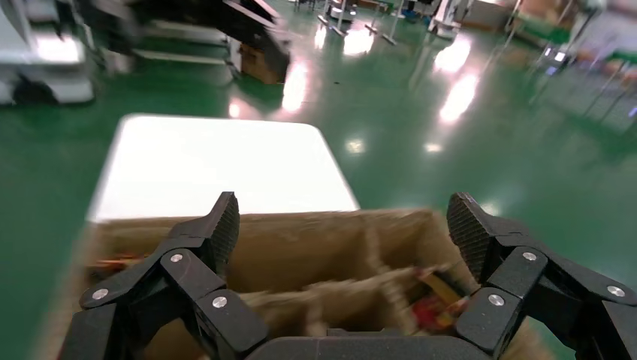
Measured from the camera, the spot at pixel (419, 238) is 43.7 cm away.
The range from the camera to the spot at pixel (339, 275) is 43.3 cm.
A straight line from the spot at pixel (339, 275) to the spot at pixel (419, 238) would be 11.8 cm long.
